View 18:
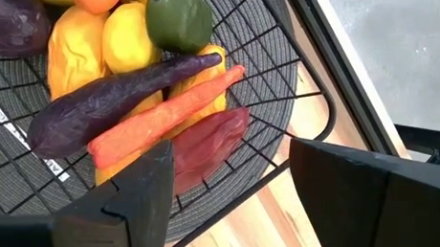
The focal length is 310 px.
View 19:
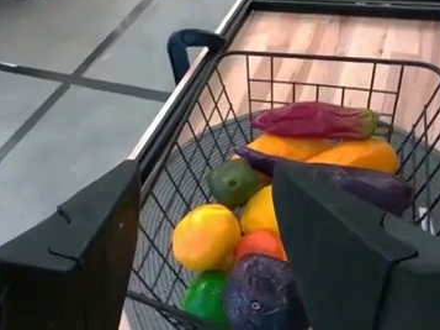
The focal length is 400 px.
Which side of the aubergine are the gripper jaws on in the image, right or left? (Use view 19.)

left

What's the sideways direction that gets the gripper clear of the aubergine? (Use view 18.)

right

